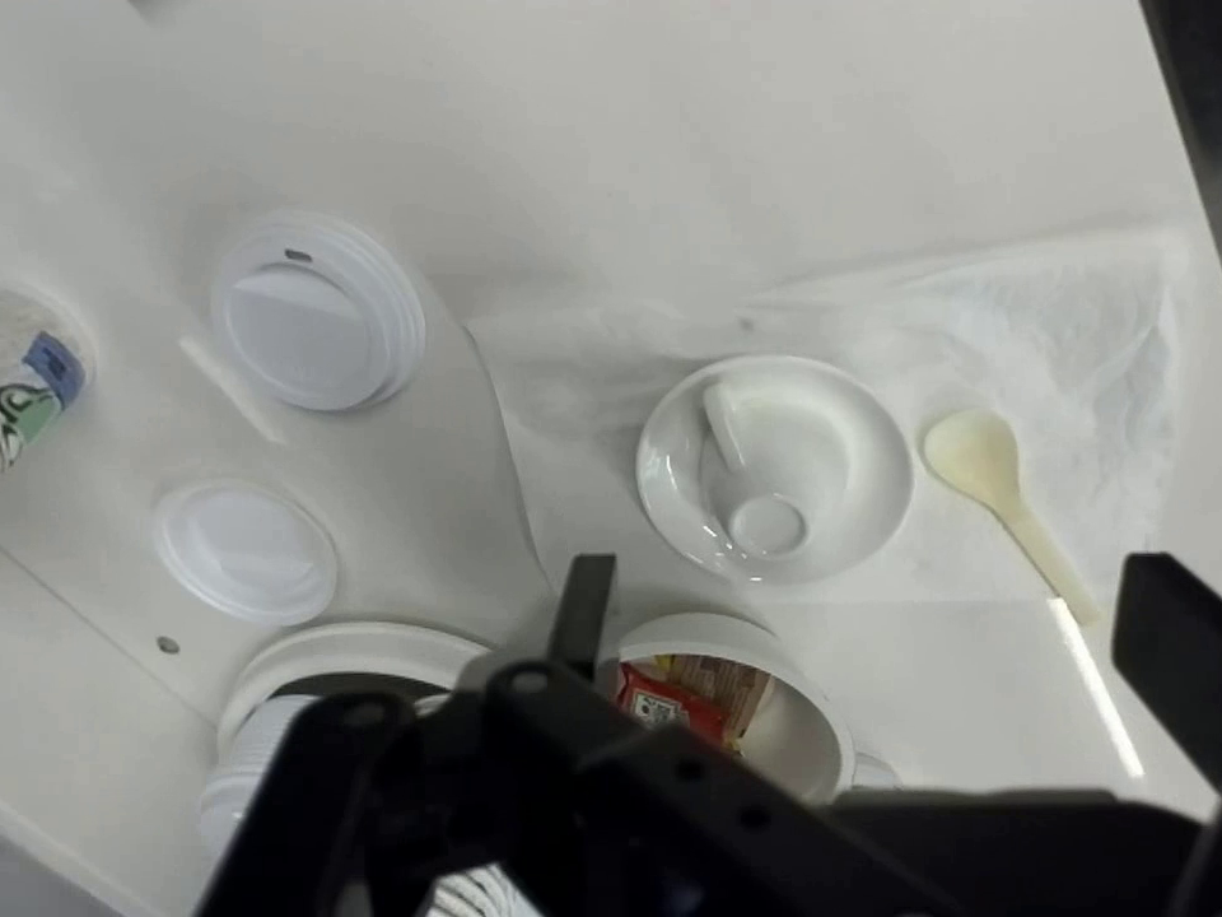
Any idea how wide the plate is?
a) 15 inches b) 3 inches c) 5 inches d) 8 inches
c) 5 inches
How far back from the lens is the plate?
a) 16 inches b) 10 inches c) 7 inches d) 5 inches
a) 16 inches
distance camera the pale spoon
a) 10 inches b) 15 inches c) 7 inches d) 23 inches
b) 15 inches
